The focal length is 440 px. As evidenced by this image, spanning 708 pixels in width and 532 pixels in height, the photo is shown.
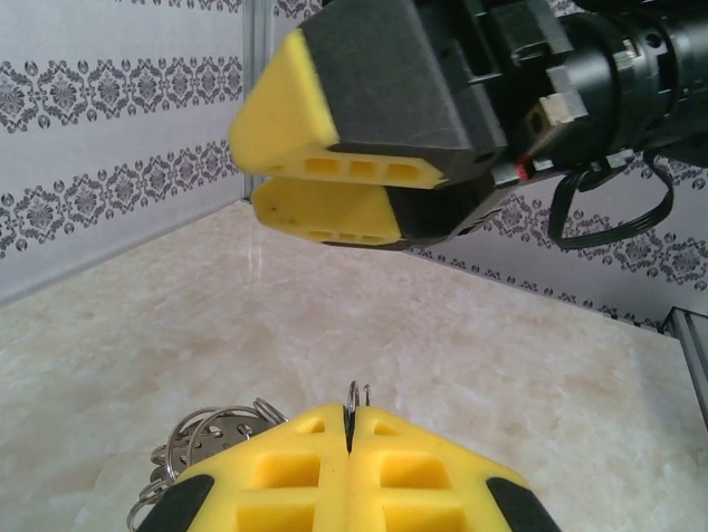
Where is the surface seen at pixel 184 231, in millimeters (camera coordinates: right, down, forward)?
(-260, -52, 669)

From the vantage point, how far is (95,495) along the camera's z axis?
0.305 meters

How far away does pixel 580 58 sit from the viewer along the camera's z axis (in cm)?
14.8

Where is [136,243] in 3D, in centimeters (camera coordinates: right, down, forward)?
(-32.7, -3.4, 65.3)

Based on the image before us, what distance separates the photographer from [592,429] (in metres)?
0.415

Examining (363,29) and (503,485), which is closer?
(503,485)

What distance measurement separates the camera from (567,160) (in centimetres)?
16.0

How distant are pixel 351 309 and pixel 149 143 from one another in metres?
0.383

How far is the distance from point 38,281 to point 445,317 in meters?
0.508

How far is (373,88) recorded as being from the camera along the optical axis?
11.5 cm

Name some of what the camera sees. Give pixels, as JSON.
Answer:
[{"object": "keyring", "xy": [200, 437]}]

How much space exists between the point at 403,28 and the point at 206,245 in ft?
1.884

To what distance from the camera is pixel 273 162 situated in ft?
0.408

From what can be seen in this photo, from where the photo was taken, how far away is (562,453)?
0.387 metres

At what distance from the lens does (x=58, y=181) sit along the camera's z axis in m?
0.525

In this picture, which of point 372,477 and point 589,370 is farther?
point 589,370

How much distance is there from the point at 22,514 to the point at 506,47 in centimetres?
38.8

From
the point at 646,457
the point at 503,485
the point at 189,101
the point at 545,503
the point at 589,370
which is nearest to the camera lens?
the point at 503,485
